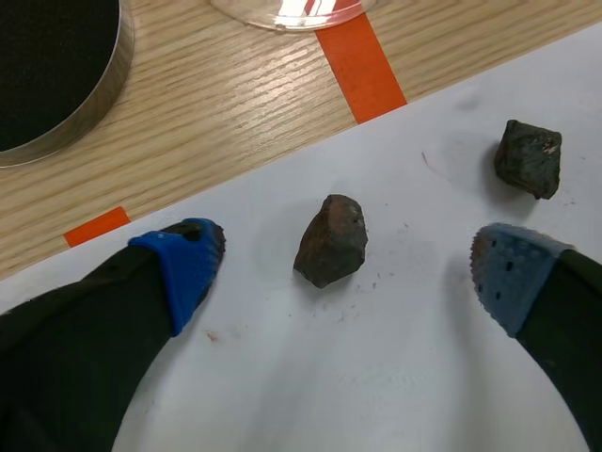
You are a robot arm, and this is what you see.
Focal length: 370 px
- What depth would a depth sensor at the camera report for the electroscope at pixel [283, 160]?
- The camera can't see the electroscope from here.
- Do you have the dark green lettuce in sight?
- No.
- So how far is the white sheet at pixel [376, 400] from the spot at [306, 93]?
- Approximately 10.6 cm.
